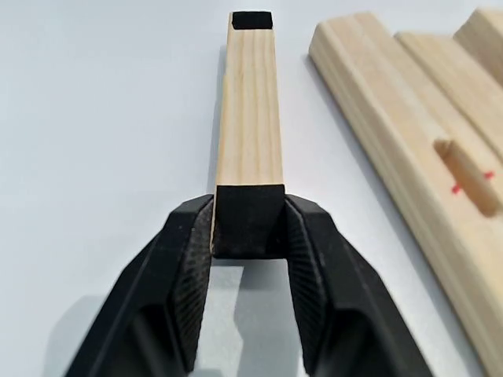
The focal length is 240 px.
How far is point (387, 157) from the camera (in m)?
0.113
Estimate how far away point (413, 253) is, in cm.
10.4
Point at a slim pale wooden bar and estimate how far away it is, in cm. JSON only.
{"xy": [250, 118], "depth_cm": 11.3}
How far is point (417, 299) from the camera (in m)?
0.095
